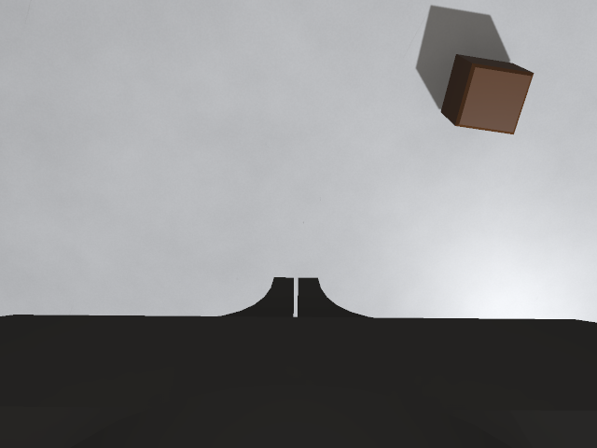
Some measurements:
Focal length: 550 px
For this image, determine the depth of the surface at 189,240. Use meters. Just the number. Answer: 0.288
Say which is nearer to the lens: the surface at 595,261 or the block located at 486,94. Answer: block located at 486,94
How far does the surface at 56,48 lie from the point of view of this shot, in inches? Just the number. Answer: 9.6
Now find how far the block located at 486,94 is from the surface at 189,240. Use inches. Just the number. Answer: 6.3
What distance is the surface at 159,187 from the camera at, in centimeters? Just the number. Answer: 27.4
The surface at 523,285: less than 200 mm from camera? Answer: no
